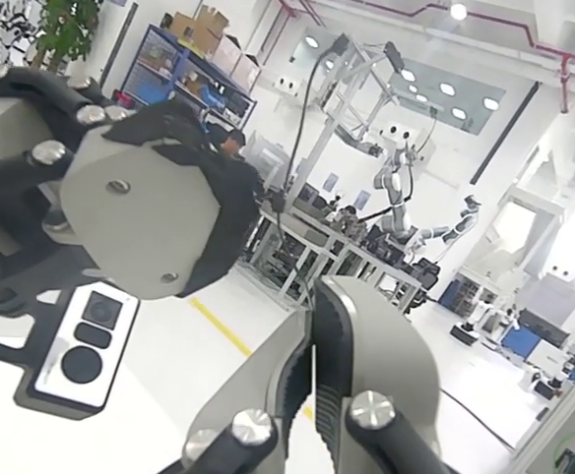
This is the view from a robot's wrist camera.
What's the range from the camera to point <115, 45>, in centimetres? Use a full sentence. Point <115, 45> sits 465.4 cm from the camera.
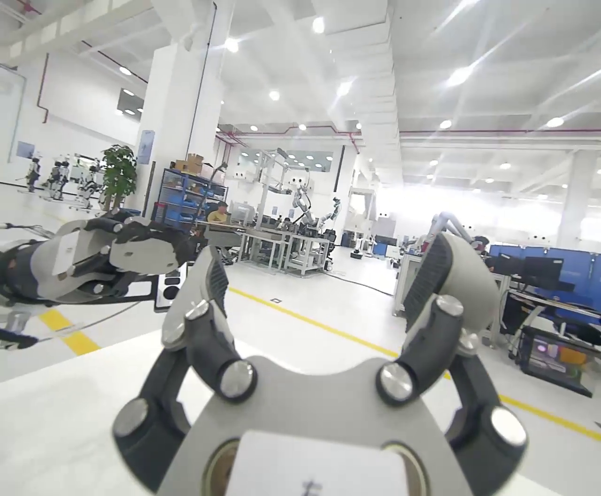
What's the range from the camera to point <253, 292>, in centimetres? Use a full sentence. Point <253, 292> sits 274.2 cm from the camera.
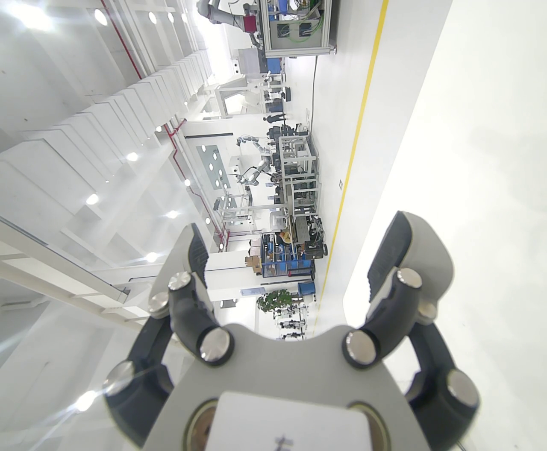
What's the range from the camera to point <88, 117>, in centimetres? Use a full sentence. Point <88, 117> sits 314.0 cm from the camera.
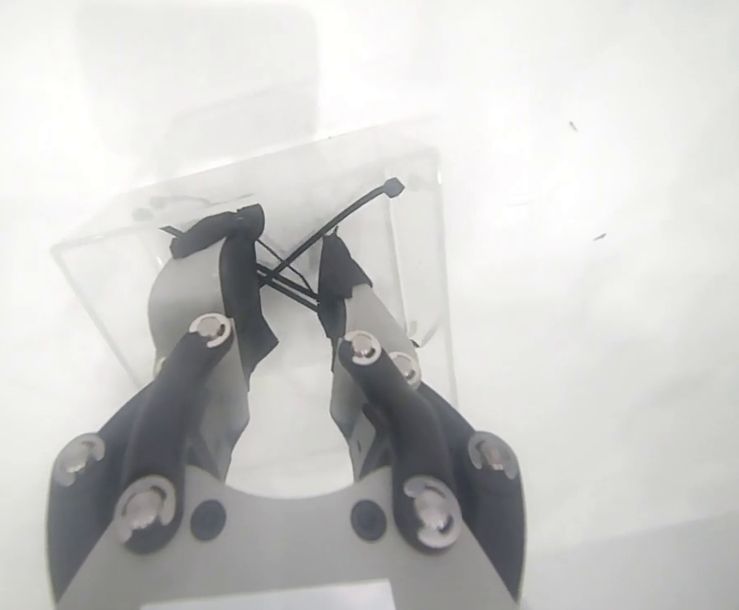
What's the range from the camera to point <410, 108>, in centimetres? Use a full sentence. Point <410, 108> sits 11.4 cm from the camera.
